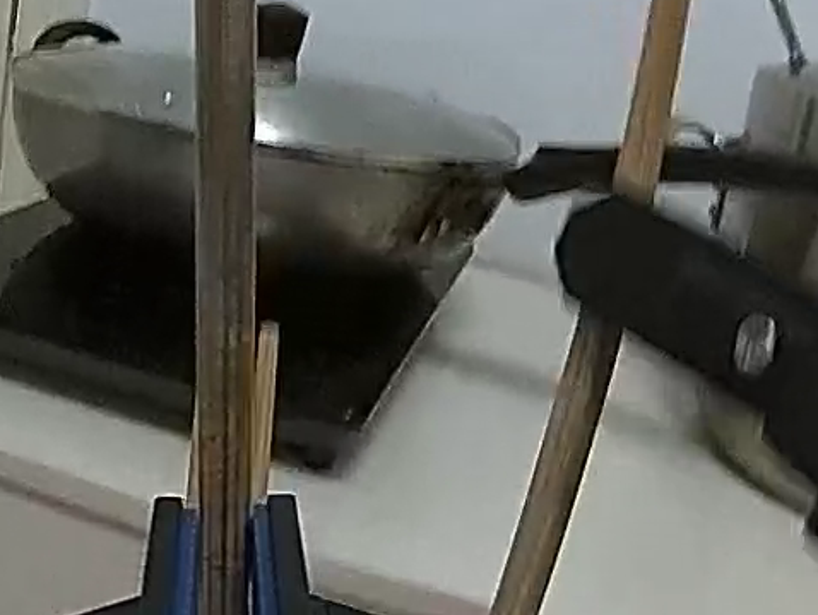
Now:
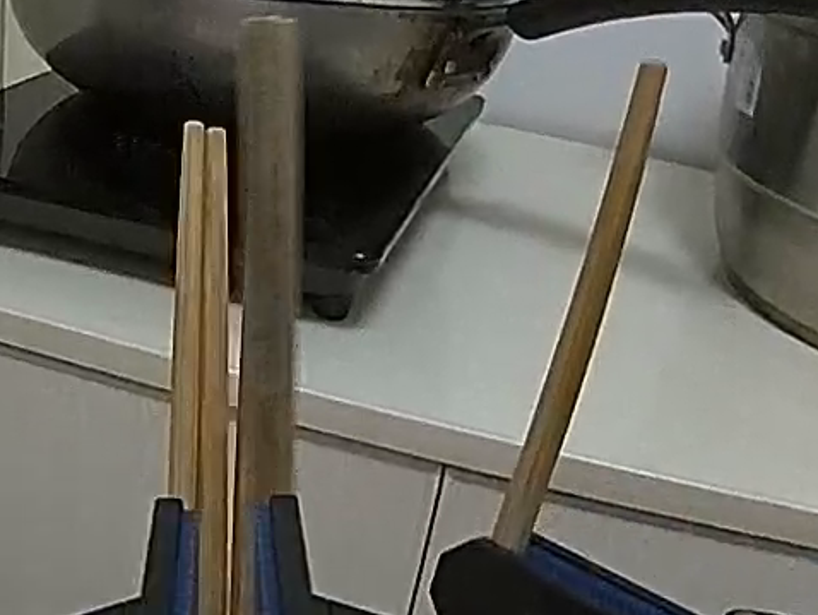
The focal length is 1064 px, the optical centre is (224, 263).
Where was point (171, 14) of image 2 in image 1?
[173, 162]
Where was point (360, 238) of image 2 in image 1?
[348, 389]
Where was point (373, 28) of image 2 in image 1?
[372, 185]
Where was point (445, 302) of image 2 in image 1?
[427, 456]
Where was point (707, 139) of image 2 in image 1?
hidden
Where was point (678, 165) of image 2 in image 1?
hidden
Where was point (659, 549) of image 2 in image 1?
out of view
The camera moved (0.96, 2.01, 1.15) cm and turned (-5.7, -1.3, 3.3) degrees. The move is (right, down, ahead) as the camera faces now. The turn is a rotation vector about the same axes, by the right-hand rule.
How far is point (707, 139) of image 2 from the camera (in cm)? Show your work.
In image 1: hidden, so can't triangulate
Depth ≈ 81.4 cm
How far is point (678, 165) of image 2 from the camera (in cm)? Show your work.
In image 1: hidden, so can't triangulate
Depth ≈ 81.1 cm
